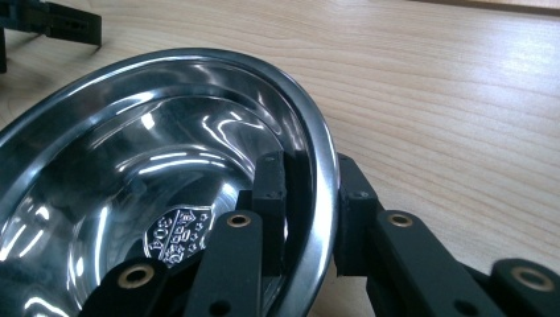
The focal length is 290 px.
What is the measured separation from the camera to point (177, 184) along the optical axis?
0.13 meters

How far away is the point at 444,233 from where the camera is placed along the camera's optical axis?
10.9cm

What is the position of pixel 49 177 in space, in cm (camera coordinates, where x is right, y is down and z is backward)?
(-10.3, 0.9, -12.7)

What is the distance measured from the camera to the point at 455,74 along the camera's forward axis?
15.4 cm

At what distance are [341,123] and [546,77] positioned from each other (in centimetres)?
10.4

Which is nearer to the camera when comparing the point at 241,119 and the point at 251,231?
the point at 251,231

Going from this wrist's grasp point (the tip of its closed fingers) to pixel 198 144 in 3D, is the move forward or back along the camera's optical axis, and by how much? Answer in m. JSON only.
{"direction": "forward", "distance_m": 0.031}

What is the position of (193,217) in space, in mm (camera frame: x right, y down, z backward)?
(-36, 24, -119)

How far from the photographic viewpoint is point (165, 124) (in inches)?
5.66

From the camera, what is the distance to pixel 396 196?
0.396 feet

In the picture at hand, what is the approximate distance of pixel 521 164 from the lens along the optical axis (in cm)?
11.9

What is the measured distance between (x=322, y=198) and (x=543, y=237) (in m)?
0.09

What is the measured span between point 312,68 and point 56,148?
14.1 cm

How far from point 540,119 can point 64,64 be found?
0.32 meters

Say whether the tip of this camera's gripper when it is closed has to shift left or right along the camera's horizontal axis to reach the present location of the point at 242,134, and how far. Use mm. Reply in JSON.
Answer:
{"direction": "left", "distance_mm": 26}

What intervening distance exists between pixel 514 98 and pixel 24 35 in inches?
15.55

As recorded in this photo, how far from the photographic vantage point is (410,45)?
0.17 meters

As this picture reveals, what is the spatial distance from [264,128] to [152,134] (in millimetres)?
62

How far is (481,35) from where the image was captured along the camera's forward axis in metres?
0.17

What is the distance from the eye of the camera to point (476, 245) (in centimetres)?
10.5

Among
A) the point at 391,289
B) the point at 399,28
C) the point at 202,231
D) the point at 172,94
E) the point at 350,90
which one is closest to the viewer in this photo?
the point at 391,289

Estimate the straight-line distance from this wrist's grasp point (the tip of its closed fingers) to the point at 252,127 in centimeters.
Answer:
3.3

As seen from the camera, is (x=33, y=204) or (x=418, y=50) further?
(x=418, y=50)

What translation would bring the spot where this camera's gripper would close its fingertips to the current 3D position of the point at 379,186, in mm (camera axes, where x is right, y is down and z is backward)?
(35, 6, -12)

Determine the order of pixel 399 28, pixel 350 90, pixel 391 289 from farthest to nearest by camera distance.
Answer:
1. pixel 399 28
2. pixel 350 90
3. pixel 391 289

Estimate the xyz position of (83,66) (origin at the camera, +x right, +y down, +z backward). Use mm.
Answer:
(-153, -72, -223)
